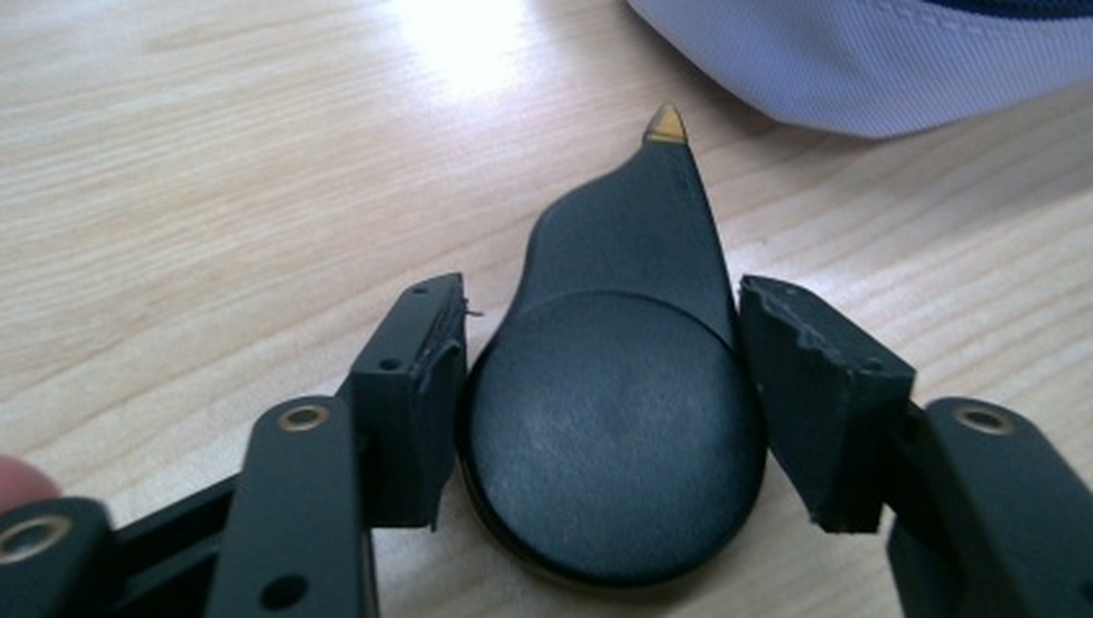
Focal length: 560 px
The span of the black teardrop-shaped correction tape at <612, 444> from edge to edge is 4.4 centimetres.
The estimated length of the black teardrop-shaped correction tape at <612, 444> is 6.4 centimetres.
